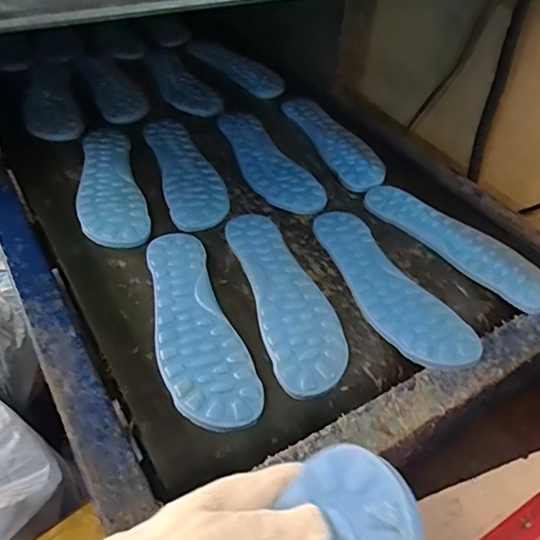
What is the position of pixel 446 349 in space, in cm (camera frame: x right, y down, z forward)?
(17.0, 7.7, 49.3)

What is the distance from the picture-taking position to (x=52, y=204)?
632mm

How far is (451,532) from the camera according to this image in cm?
48.7

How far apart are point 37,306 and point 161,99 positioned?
441 millimetres

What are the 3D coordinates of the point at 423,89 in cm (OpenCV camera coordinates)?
(22.4, -26.4, 74.9)

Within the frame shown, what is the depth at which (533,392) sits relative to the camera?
1.985 feet

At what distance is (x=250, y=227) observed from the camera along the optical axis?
2.011 ft

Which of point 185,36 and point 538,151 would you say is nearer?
point 538,151

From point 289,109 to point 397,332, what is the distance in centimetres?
46.0

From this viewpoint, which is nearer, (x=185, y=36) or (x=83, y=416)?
(x=83, y=416)

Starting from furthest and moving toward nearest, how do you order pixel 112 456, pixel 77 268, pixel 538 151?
pixel 538 151
pixel 77 268
pixel 112 456

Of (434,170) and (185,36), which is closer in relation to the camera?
(434,170)

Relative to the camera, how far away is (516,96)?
0.646m

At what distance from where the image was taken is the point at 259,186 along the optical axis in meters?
0.670

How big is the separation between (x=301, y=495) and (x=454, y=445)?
342 millimetres

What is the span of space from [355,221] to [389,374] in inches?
8.12

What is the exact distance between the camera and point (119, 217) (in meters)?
0.619

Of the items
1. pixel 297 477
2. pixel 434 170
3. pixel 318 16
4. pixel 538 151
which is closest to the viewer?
pixel 297 477

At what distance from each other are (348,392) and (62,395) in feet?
0.854

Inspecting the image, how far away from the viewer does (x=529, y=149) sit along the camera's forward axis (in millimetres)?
655

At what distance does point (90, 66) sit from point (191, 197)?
0.333 m

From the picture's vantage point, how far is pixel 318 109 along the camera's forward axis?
85.3 cm

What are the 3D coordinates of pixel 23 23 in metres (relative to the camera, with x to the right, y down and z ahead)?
(-0.142, -0.142, 0.294)
